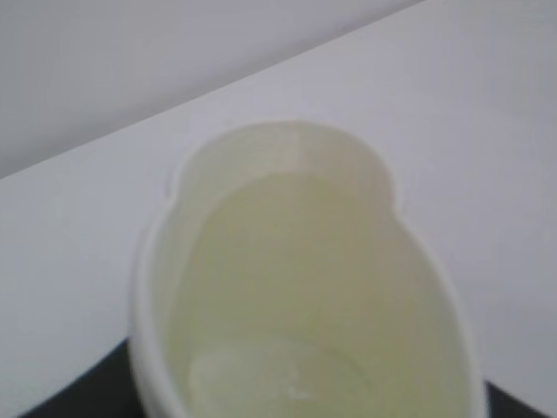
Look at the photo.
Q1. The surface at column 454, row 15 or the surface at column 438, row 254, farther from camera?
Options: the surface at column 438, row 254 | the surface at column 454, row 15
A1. the surface at column 454, row 15

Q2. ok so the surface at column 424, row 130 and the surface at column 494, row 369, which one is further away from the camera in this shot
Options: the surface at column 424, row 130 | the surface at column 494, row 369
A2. the surface at column 424, row 130

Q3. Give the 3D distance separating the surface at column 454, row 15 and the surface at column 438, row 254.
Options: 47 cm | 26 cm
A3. 47 cm

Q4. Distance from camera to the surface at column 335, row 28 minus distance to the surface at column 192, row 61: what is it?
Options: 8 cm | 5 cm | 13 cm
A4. 13 cm

